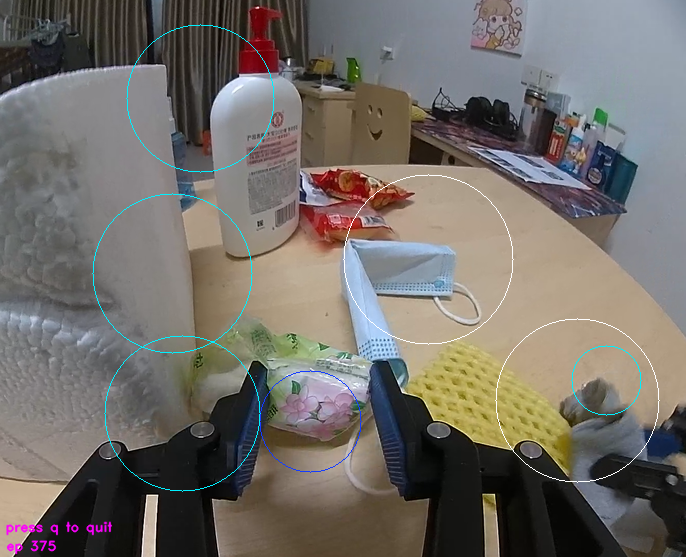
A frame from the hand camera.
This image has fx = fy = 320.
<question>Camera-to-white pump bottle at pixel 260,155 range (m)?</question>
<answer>0.205 meters</answer>
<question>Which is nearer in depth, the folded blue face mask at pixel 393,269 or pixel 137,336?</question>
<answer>pixel 137,336</answer>
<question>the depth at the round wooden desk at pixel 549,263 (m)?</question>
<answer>0.309 meters</answer>
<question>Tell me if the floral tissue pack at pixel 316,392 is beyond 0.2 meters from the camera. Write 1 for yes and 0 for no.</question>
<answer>0</answer>
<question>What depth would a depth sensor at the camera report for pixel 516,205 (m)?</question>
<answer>0.431 meters</answer>
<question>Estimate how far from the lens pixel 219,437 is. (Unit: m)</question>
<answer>0.070 meters</answer>
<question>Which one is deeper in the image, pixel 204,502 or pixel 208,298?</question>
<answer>pixel 208,298</answer>
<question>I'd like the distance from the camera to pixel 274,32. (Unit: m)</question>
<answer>2.509 meters</answer>
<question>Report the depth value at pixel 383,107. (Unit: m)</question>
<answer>0.840 meters</answer>
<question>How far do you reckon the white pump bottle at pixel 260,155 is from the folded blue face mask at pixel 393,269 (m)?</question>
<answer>0.122 meters</answer>
